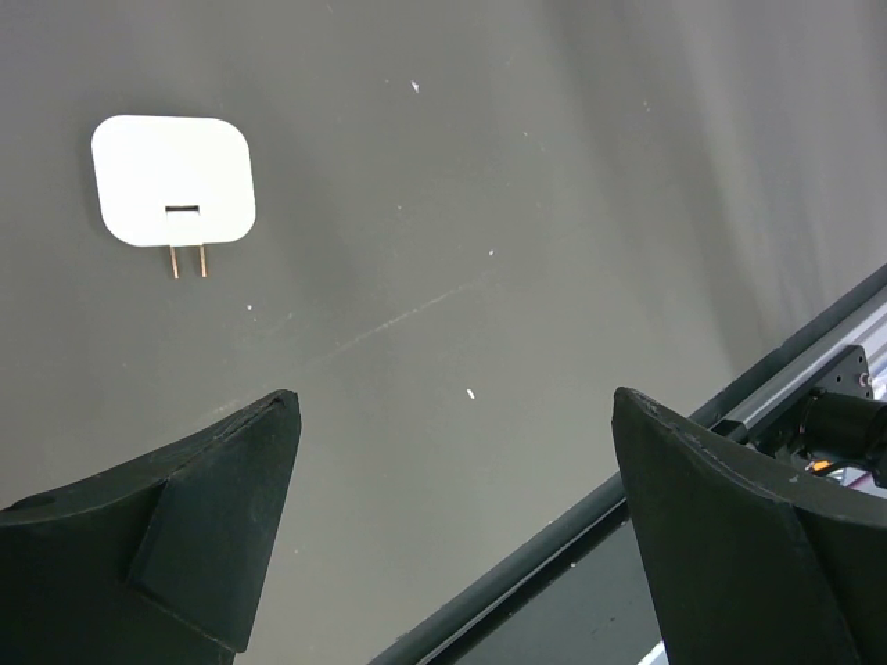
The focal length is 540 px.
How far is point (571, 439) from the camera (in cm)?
38.6
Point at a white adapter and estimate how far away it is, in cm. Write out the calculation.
Position in the image: (173, 176)
Opposite edges: (170, 118), (178, 277)
Apparent size = sqrt((178 - 170)^2 + (277 - 118)^2) = 159 px
Physical size ≈ 7.3 cm
Depth = focal length * physical size / apparent size = 540 * 7.3 / 159 = 24.8 cm
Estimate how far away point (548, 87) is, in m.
0.35
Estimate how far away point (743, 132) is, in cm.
44.0
